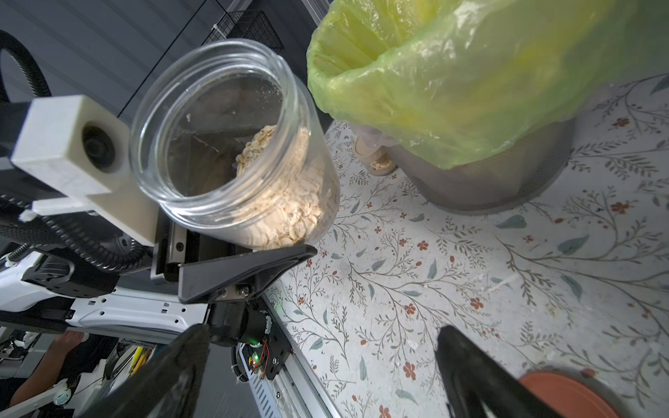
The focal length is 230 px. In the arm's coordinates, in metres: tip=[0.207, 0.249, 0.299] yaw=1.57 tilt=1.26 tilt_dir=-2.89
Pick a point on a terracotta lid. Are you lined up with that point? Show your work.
Terracotta lid: at (565, 394)
Going straight down, the gripper lands at: (480, 394)
Gap right in the image ~ 0.074 m
Gap up in the image ~ -0.003 m
Image right, in the arm's axes = (cos(yaw), sin(yaw)) = (cos(1.57), sin(1.57)) = (0.001, 1.000)
Image up, in the arm's axes = (-sin(yaw), cos(yaw)) = (-1.000, 0.001)
Move = gap right * image right + gap up * image up = 0.074 * (0.001, 1.000) + (-0.003) * (-1.000, 0.001) = (0.003, 0.074) m
New position = tip + move = (0.207, 0.249) + (0.003, 0.074) = (0.210, 0.323) m
Length of the move = sqrt(0.003**2 + 0.074**2) = 0.074 m
Lined up (within 0.02 m)? 0.074 >= 0.02, so no
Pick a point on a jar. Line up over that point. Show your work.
Jar: at (231, 89)
Going straight down, the gripper lands at: (480, 394)
Gap right in the image ~ -0.009 m
Gap up in the image ~ 0.098 m
Image right, in the arm's axes = (cos(yaw), sin(yaw)) = (cos(1.57), sin(1.57)) = (0.001, 1.000)
Image up, in the arm's axes = (-sin(yaw), cos(yaw)) = (-1.000, 0.001)
Move = gap right * image right + gap up * image up = -0.009 * (0.001, 1.000) + 0.098 * (-1.000, 0.001) = (-0.098, -0.009) m
New position = tip + move = (0.207, 0.249) + (-0.098, -0.009) = (0.109, 0.240) m
Length of the move = sqrt((-0.098)**2 + (-0.009)**2) = 0.098 m
Lined up before moving (within 0.02 m)? 0.098 >= 0.02, so no
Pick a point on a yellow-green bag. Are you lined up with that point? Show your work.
Yellow-green bag: at (456, 74)
Going straight down, the gripper lands at: (480, 394)
Gap right in the image ~ 0.093 m (measured parallel to the ground, though from here the point appears left of the landing spot)
Gap up in the image ~ 0.144 m
Image right, in the arm's axes = (cos(yaw), sin(yaw)) = (cos(1.57), sin(1.57)) = (0.001, 1.000)
Image up, in the arm's axes = (-sin(yaw), cos(yaw)) = (-1.000, 0.001)
Move = gap right * image right + gap up * image up = 0.093 * (0.001, 1.000) + 0.144 * (-1.000, 0.001) = (-0.144, 0.093) m
New position = tip + move = (0.207, 0.249) + (-0.144, 0.093) = (0.063, 0.342) m
Length of the move = sqrt((-0.144)**2 + 0.093**2) = 0.171 m
Lined up (within 0.02 m)? 0.171 >= 0.02, so no
